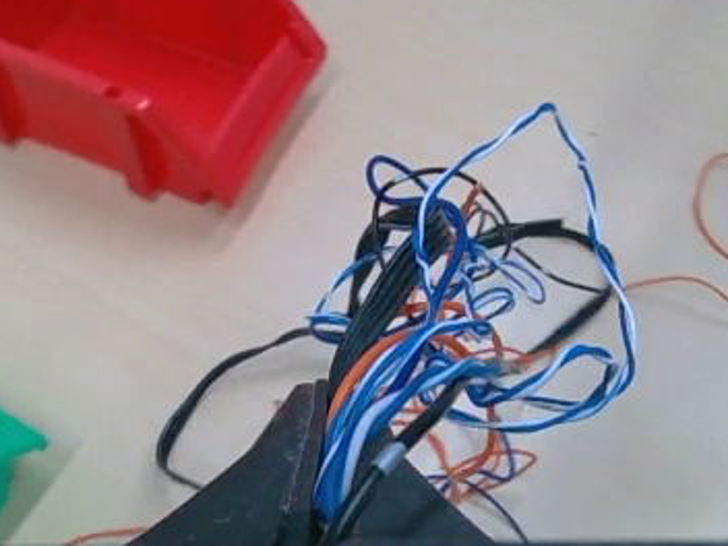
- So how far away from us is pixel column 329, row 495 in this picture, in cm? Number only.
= 9.2
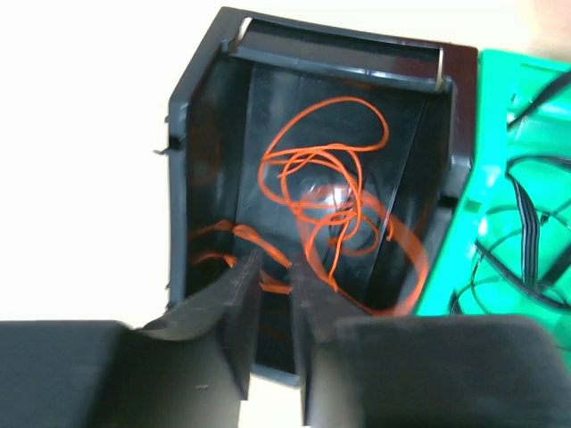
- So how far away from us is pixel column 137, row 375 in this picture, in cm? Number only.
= 3.8
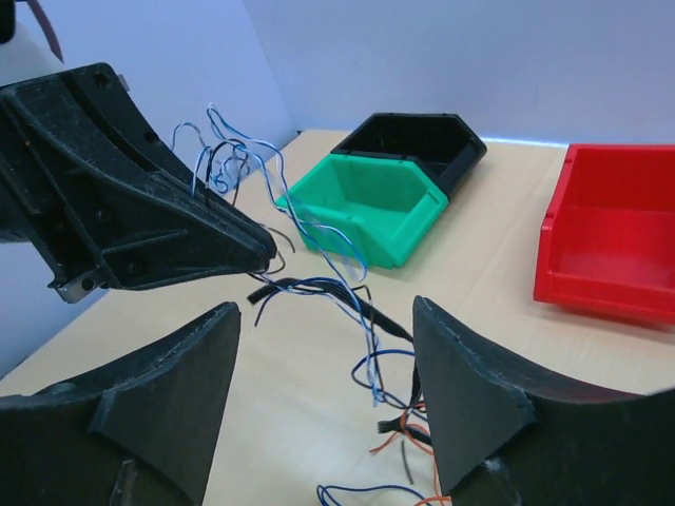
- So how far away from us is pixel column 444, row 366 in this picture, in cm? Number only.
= 10.6
